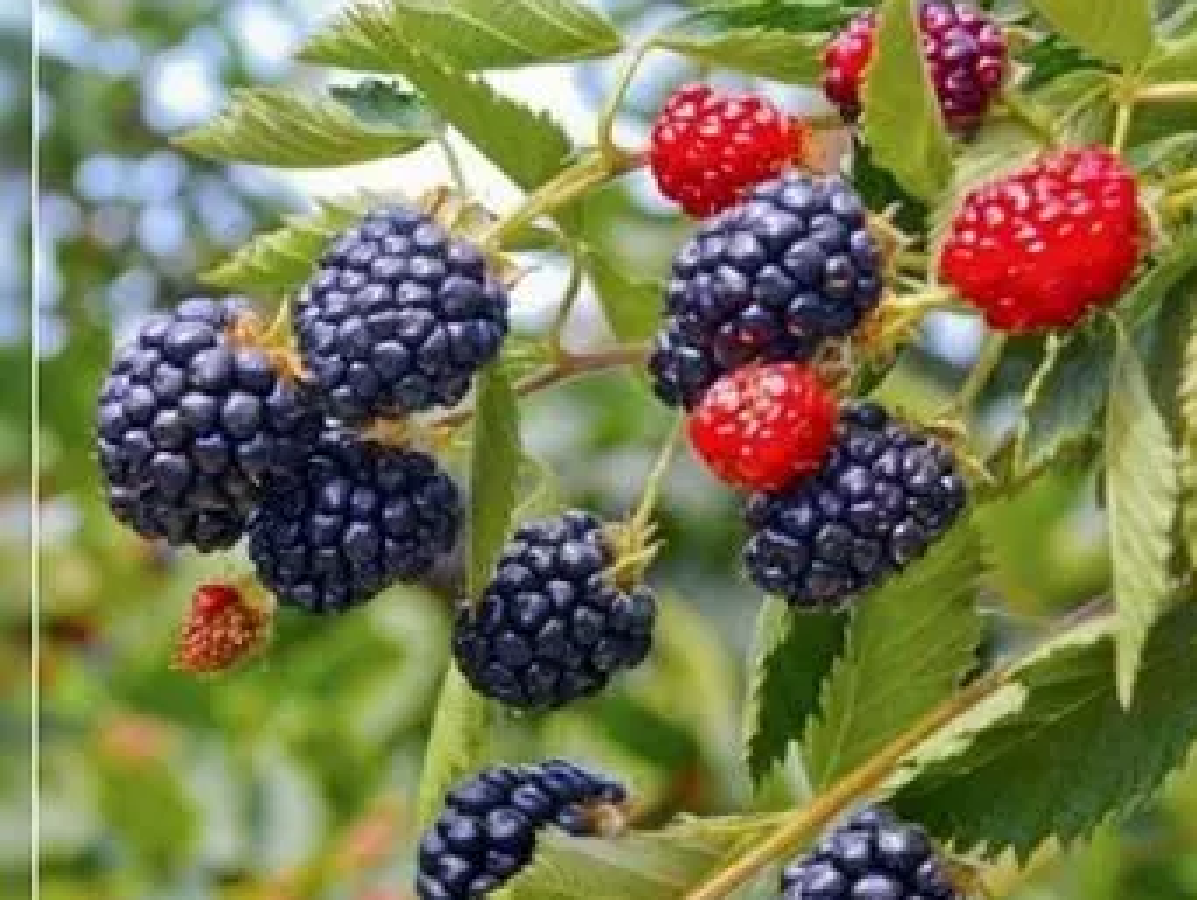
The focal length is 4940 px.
<question>How far away does the red unripe blackberry located at column 1048, row 239 sit from the point where this was shot?</question>
<answer>485 mm.</answer>
<question>Grasp planning: width of the red unripe blackberry located at column 1048, row 239?</question>
<answer>20 mm.</answer>
